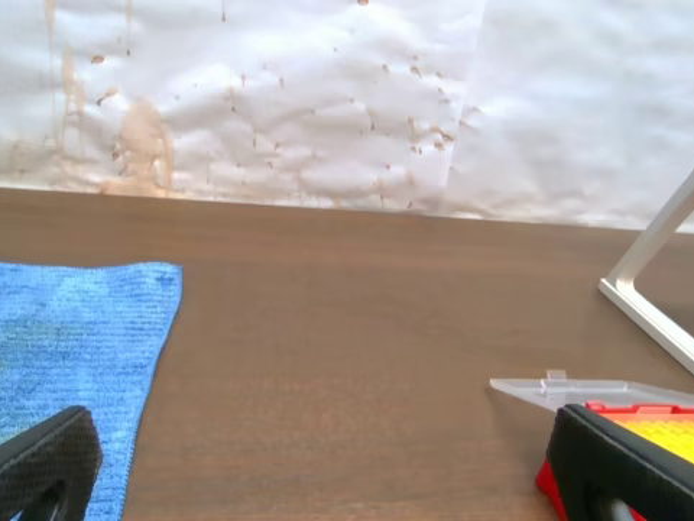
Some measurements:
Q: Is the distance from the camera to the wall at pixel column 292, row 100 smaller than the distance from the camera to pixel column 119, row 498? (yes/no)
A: No.
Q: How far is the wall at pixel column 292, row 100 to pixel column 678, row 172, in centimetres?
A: Around 56.5 centimetres.
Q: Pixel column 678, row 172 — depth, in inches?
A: Around 27.8 inches.
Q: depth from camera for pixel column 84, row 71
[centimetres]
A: Around 50.6 centimetres.
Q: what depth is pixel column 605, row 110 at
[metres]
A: Around 0.644 metres.
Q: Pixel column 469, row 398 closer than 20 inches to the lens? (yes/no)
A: Yes.
